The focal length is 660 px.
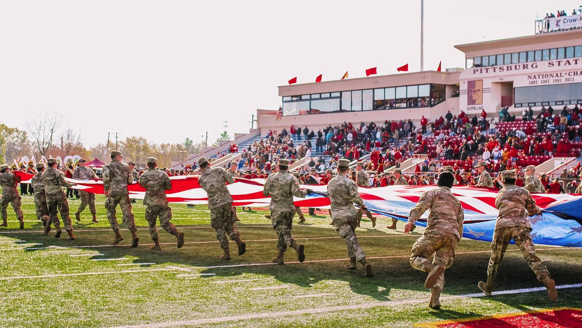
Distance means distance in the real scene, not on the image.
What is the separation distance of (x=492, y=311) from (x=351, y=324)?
5.93 ft

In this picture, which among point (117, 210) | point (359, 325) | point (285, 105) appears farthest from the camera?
point (285, 105)

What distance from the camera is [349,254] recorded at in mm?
10391

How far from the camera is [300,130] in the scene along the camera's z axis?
47094 mm

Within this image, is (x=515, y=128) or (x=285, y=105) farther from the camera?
(x=285, y=105)

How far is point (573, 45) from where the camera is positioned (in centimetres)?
3709

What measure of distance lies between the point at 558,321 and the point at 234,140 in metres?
46.7

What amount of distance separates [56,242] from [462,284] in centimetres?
837

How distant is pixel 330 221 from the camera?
2020 cm

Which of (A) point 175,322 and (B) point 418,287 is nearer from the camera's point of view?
(A) point 175,322

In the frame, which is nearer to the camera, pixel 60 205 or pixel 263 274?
pixel 263 274

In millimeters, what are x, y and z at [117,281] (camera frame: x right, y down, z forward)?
(-2429, 1646, 9258)

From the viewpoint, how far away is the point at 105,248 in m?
12.7

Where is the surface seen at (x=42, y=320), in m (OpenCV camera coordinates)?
(-2.61, 1.64, 6.95)

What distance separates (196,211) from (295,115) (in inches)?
1095

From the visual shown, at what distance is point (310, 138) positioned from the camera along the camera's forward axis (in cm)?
4597

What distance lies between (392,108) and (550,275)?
35.3 m

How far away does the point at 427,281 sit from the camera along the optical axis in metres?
7.34

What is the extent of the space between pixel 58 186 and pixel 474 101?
31017mm

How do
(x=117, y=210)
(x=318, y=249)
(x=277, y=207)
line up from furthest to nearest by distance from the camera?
(x=117, y=210) > (x=318, y=249) > (x=277, y=207)

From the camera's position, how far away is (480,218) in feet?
33.9

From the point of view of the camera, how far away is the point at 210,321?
700 centimetres

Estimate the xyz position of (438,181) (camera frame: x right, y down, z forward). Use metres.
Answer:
(1.79, 0.21, 8.04)
